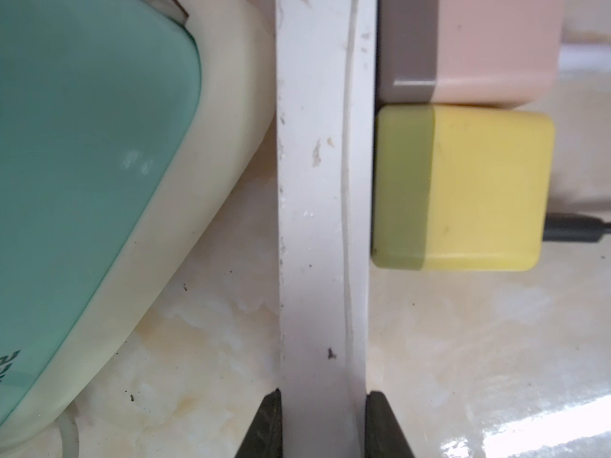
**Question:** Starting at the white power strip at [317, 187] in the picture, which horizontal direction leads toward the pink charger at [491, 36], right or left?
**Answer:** Right

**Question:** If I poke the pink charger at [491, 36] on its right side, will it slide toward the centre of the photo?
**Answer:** Yes

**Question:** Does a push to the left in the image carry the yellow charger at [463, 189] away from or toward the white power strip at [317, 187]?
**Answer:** Toward

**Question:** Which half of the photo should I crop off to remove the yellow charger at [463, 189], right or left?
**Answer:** Right

